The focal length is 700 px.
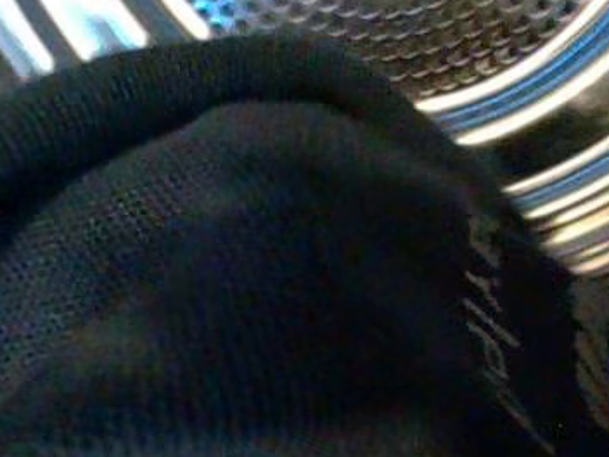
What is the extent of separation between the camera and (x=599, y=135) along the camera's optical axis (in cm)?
39.9

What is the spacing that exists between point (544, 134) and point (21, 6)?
1.077 ft

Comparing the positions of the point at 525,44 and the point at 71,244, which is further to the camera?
the point at 525,44

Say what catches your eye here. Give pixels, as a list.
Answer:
- black knit garment (177, 333)

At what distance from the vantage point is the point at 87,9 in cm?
46.4

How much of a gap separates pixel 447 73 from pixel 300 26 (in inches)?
3.81

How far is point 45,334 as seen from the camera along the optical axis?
58 millimetres

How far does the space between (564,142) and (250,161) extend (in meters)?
0.380

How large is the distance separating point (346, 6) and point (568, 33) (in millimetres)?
132

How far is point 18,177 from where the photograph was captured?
6.3cm

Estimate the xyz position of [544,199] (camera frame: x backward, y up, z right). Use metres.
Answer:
(-0.408, 0.017, 0.141)

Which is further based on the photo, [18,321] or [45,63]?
[45,63]

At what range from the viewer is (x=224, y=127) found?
65 mm

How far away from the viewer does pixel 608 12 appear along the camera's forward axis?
0.386 m

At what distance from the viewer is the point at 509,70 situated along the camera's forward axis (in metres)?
0.417

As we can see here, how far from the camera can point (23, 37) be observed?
0.457 meters

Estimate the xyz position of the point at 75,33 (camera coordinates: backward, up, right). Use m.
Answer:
(-0.465, 0.124, -0.147)
